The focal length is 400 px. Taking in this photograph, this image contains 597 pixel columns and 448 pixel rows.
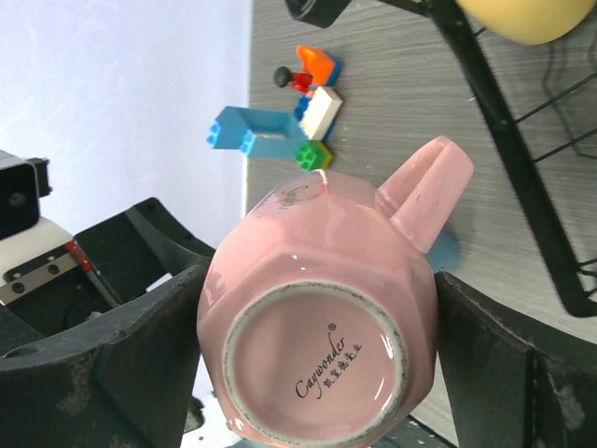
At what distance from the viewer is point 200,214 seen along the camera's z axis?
0.796 m

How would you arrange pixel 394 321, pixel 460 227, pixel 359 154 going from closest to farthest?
pixel 394 321 → pixel 460 227 → pixel 359 154

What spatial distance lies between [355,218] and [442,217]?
1.47 inches

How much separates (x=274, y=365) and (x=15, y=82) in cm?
65.7

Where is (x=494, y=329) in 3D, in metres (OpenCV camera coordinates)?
(0.045, 0.024, 0.088)

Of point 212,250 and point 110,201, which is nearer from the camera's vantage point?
point 212,250

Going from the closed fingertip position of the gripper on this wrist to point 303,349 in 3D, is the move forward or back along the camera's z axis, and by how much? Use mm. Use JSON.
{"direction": "back", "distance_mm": 49}

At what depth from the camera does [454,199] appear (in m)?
0.134

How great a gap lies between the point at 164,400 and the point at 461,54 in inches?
12.03

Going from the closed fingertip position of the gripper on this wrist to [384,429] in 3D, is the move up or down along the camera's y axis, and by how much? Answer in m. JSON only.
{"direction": "down", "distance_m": 0.033}

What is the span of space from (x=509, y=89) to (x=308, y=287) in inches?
13.40

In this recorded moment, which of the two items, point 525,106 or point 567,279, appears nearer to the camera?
point 567,279

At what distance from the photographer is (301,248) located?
0.101 meters

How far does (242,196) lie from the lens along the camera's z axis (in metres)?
0.777

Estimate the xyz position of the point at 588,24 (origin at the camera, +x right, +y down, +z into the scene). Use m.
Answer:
(0.217, -0.150, 0.286)

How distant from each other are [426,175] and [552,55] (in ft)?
0.872

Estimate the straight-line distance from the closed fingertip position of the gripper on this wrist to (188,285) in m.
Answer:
0.047

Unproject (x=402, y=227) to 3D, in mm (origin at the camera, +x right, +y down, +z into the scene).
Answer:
(33, 1, 124)

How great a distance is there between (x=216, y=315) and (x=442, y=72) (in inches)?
15.36

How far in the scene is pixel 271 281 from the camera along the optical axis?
0.097 metres

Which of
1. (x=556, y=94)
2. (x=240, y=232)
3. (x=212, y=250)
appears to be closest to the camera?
(x=240, y=232)

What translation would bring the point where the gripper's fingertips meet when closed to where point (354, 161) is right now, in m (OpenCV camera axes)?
(0.064, -0.100, 0.370)

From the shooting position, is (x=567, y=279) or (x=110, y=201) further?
(x=110, y=201)

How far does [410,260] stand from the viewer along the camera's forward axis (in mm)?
111

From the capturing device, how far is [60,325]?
22.8cm

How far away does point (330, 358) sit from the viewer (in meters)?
0.100

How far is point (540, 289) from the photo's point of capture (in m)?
0.344
